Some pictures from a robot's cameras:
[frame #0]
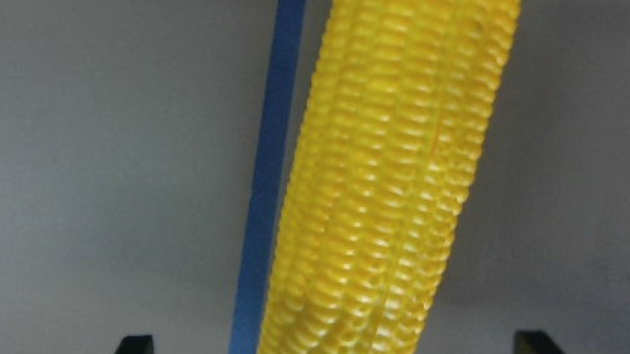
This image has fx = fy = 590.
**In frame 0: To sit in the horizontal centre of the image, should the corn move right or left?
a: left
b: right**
a

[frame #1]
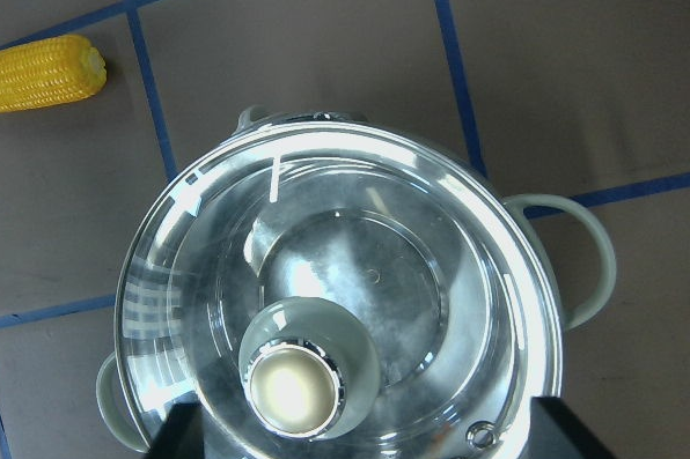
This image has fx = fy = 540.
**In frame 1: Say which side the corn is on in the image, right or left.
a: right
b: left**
b

